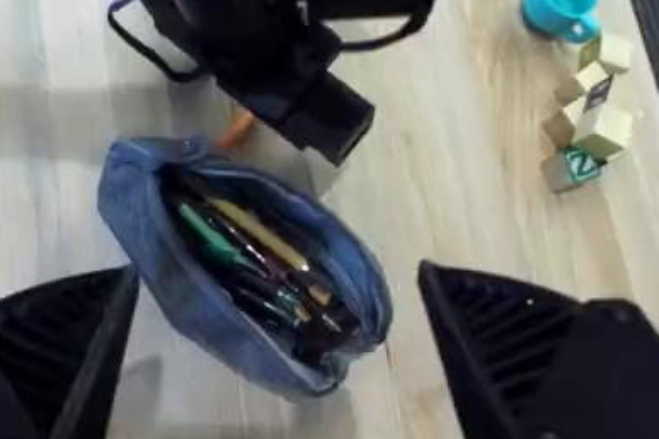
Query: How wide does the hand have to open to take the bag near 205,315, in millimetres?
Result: 119 millimetres
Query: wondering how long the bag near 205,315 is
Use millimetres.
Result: 226 millimetres
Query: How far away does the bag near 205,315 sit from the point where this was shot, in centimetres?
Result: 38.9 centimetres
